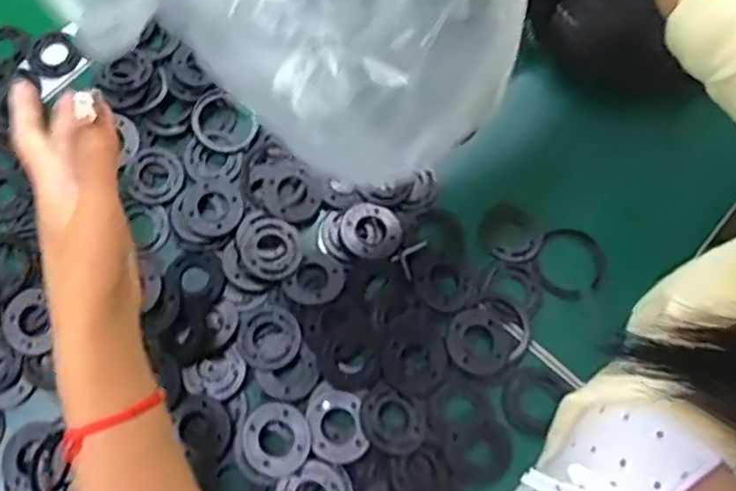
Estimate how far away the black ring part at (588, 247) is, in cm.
48.7
